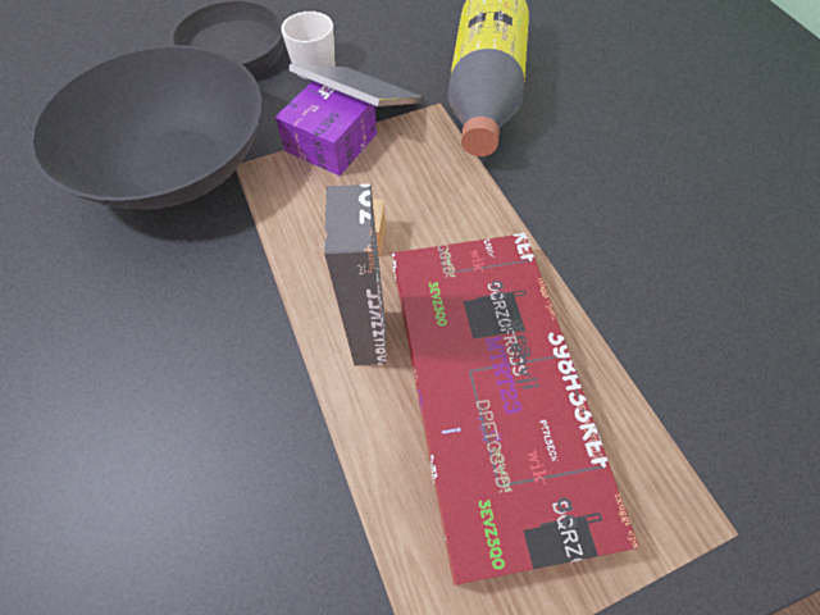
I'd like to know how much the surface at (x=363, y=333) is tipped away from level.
90 deg
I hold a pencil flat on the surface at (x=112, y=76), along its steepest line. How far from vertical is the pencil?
26 deg
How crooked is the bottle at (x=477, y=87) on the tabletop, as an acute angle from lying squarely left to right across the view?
81 deg
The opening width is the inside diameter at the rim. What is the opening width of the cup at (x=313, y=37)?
45 mm
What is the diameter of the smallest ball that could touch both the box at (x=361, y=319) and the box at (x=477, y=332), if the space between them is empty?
12 mm
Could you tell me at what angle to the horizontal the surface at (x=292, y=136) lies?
90 deg
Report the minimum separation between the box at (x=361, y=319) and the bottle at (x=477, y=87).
155 mm
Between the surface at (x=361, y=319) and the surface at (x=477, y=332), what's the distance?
87 mm
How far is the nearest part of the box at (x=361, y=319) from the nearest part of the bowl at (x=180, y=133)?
136 mm
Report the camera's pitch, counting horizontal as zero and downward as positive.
61 deg
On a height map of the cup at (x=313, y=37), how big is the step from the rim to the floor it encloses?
36 mm
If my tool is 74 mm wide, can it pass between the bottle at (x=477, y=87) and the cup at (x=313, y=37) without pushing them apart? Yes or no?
yes
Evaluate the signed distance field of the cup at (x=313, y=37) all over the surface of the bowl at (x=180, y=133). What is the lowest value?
64 mm
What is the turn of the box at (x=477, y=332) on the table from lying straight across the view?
80 deg
